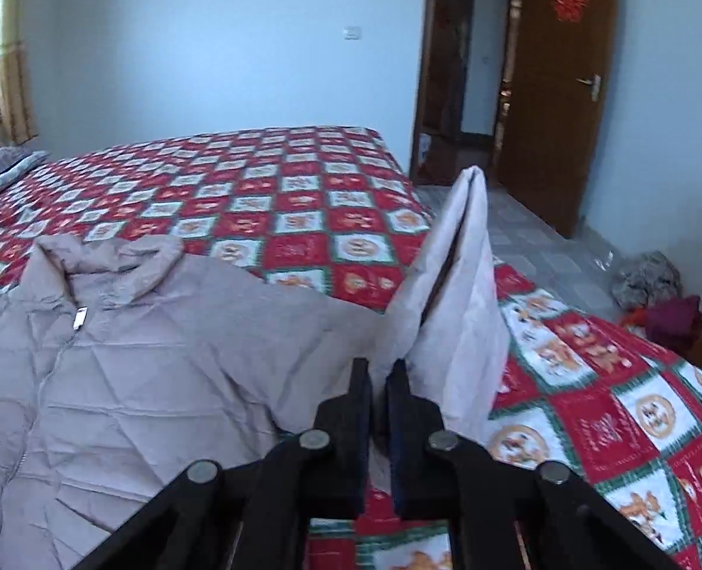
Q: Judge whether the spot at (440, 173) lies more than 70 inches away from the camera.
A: yes
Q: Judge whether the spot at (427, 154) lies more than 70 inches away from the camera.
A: yes
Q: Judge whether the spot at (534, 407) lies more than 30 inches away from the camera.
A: no
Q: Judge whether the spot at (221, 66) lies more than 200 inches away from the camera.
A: no
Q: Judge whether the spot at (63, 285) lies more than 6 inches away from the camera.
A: yes
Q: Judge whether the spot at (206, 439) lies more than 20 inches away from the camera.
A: no
